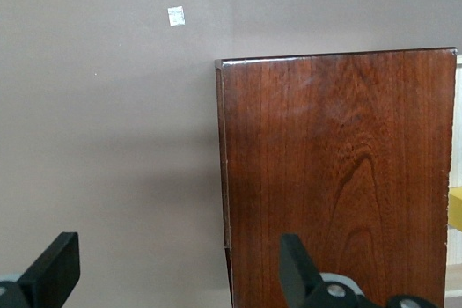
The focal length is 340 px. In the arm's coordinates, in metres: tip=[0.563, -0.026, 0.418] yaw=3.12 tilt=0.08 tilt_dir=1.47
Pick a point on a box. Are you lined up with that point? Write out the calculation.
Box: pixel (340, 172)
Spot straight below the gripper: (197, 107)
Error right in the picture ≈ 0.164 m
Error up in the picture ≈ -0.044 m
Picture right, in the arm's axes = (cos(yaw), sin(yaw)) = (cos(3.12), sin(3.12)) = (-1.000, 0.022)
Picture up, in the arm's axes = (-sin(yaw), cos(yaw)) = (-0.022, -1.000)
Move = error right × picture right + error up × picture up = 0.164 × (-1.000, 0.022) + (-0.044) × (-0.022, -1.000) = (-0.163, 0.048) m
Target = tip + move = (0.563, -0.026) + (-0.163, 0.048) = (0.400, 0.022) m
Distance to move = √((-0.163)² + 0.048²) = 0.170 m
Lined up (within 0.02 m)? 0.170 ≥ 0.02, so no
